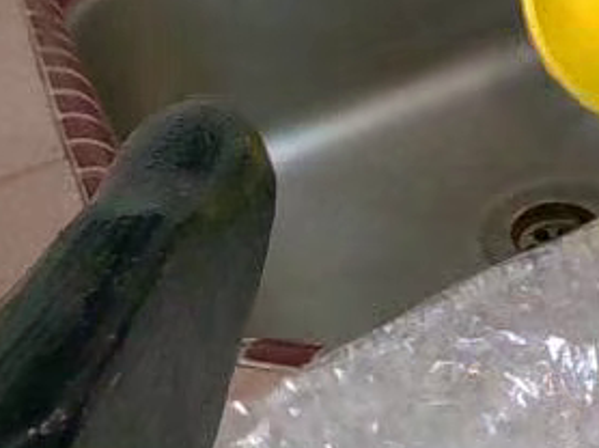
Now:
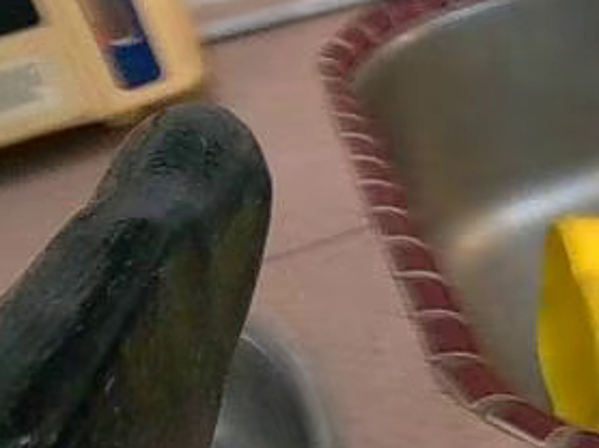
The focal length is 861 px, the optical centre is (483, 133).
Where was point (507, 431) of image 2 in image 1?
hidden
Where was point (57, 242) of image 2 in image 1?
on the gripper
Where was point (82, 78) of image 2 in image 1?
out of view
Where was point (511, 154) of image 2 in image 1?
[254, 95]
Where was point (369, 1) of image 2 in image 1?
out of view
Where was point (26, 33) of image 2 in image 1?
out of view
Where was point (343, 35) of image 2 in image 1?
out of view
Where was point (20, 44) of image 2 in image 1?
out of view
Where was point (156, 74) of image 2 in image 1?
out of view
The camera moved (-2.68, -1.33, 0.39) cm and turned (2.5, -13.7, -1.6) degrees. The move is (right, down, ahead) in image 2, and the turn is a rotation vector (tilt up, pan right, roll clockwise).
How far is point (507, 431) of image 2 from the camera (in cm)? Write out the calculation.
Match in image 1: hidden, so can't triangulate
Depth by eye ≈ 20.5 cm
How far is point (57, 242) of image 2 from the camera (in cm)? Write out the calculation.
Match in image 1: it moves with the camera, so can't triangulate
Depth by eye ≈ 7.2 cm
